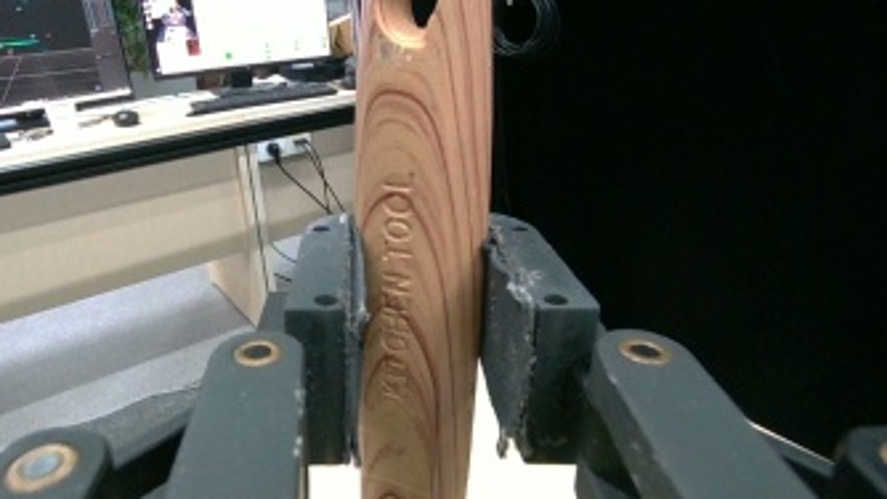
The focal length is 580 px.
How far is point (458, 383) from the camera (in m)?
0.10
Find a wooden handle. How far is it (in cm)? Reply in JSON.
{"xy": [420, 67], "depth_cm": 8.8}
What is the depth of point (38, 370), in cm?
171.5
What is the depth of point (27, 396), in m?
1.60
